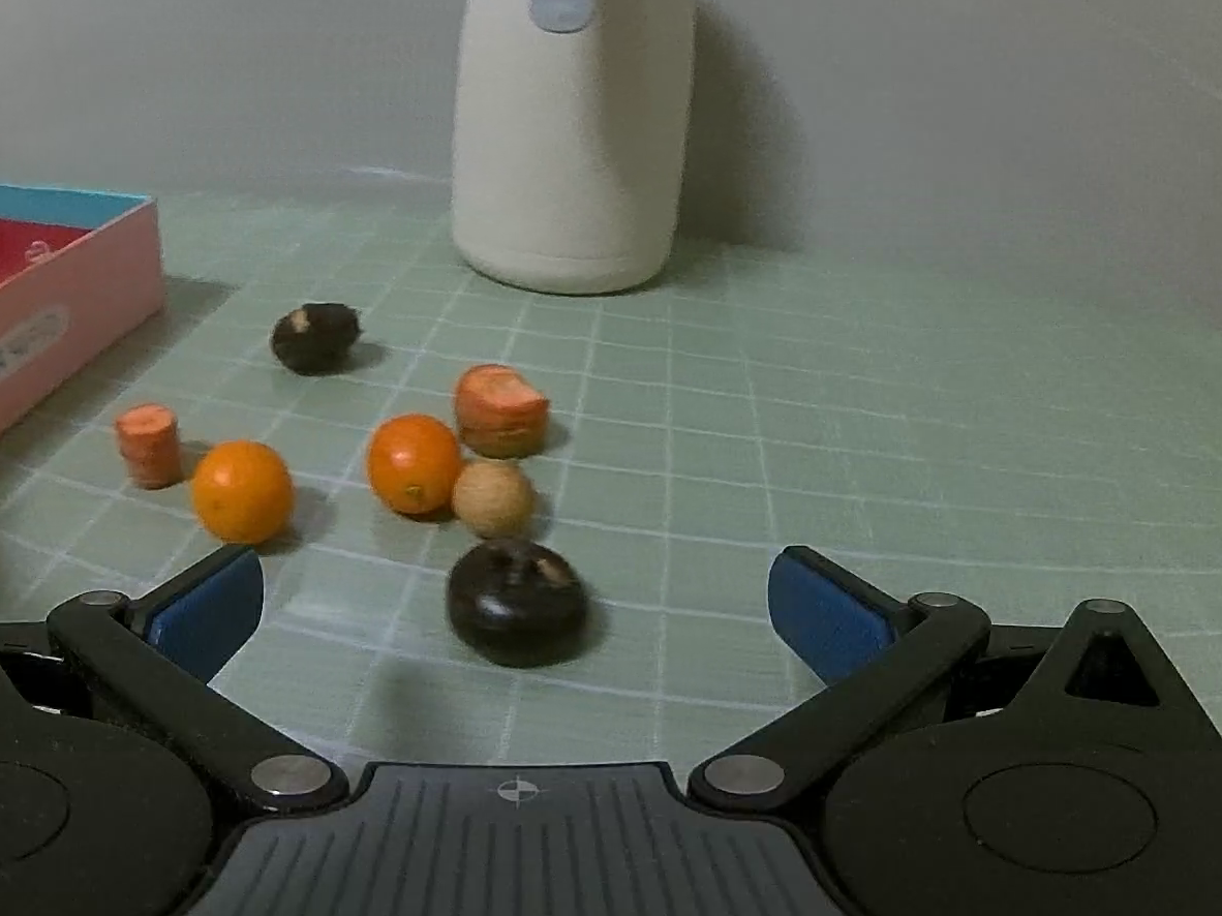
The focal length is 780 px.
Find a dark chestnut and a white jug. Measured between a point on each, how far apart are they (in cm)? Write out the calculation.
Dark chestnut: pixel (516, 601), depth ≈ 19.2 cm
White jug: pixel (573, 79), depth ≈ 35.2 cm
Offset in the image plane ≈ 20.0 cm
Depth offset = 35.2 − 19.2 = 16.0 cm
Straight-line distance = √(offset in the image plane² + depth offset²) = √(20.0² + 16.0²) = 25.6 cm
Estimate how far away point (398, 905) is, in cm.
4.3
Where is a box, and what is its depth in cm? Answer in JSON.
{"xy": [4, 326], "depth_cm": 25.5}
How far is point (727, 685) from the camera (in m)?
0.192
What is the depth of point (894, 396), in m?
0.337
